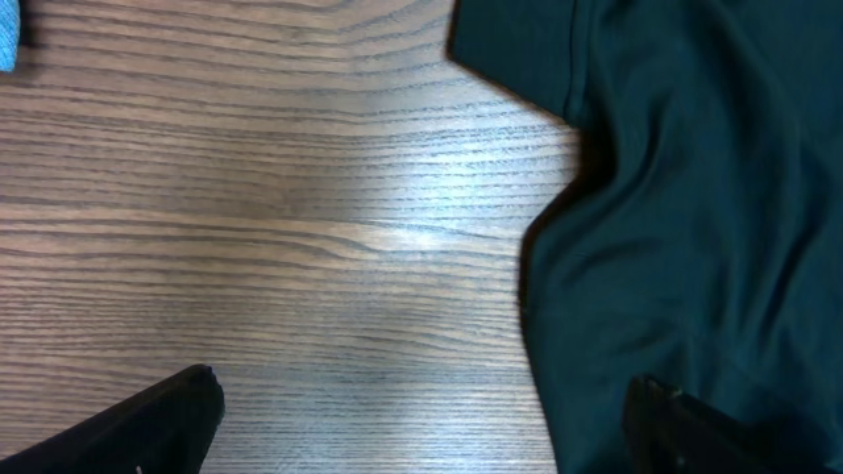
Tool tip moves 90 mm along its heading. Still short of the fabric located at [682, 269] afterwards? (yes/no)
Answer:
yes
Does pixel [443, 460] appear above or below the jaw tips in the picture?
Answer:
below
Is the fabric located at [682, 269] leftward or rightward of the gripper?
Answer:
right
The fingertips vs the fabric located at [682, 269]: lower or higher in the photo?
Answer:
lower
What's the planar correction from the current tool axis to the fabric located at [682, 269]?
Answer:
right: 140 mm / down: 43 mm
